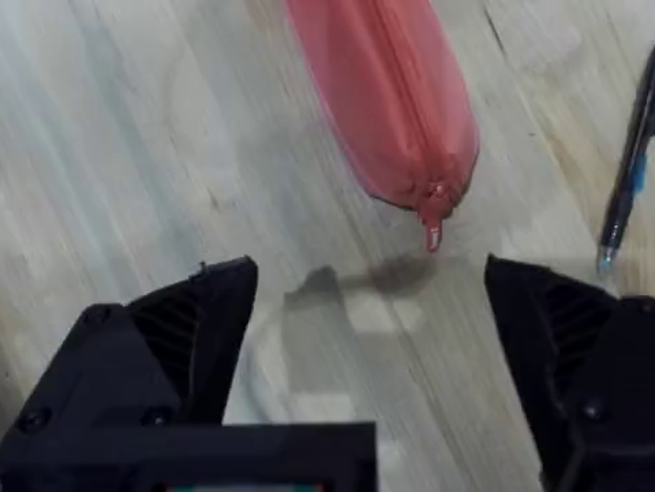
depth margin the surface at x=103, y=161 over the black pen near x=636, y=151 (centimeters) = 6.6
the surface at x=51, y=258 depth (centimeters) = 36.1
Euclidean distance the black pen near x=636, y=151 to the surface at x=296, y=239 (centimeters) = 21.8
the surface at x=489, y=89 depth estimate (centimeters) = 30.6
more distant: the surface at x=60, y=275 or the surface at x=350, y=41 = surface at x=60, y=275
d(the surface at x=489, y=89, the surface at x=350, y=41) (centimeters) = 11.3
